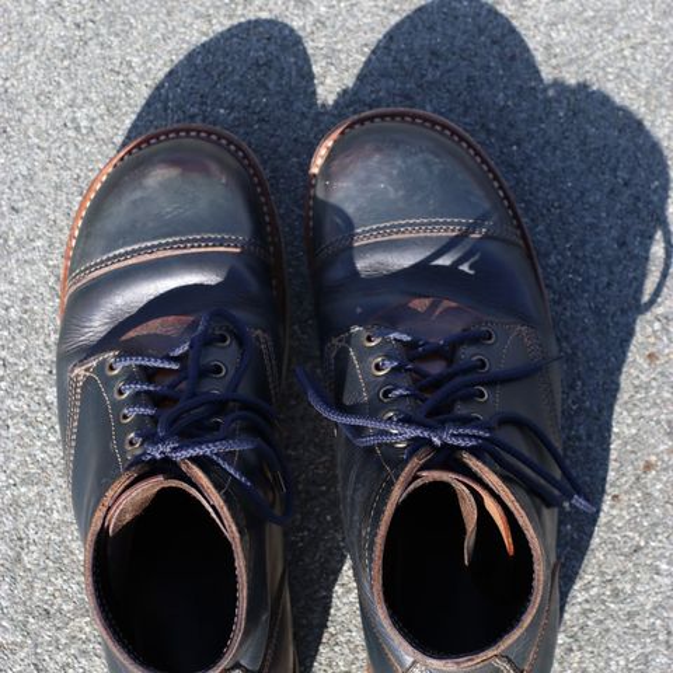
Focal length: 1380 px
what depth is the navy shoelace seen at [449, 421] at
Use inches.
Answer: 25.2in or so.
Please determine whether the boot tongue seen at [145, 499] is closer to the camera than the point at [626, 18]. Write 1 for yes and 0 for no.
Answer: 1
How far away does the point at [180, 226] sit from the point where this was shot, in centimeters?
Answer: That's 71.3cm.
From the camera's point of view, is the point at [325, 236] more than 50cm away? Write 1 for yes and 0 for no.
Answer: 1
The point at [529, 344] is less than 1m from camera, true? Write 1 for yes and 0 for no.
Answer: 1
